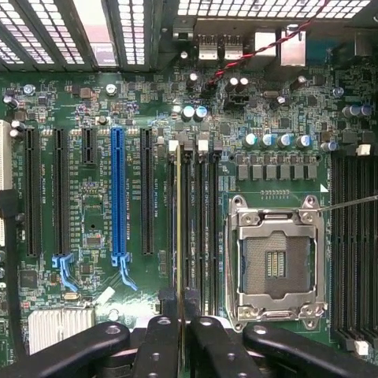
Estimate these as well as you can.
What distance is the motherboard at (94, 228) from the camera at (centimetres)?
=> The motherboard at (94, 228) sits about 22.1cm away.
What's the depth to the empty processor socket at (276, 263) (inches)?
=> 9.3in.
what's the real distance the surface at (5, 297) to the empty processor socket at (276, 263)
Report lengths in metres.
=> The distance is about 0.201m.
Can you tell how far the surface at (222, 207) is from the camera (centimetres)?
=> Approximately 23.3cm.
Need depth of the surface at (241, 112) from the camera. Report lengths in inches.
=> It's 9.3in away.
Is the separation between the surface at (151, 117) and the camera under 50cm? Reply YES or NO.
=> YES
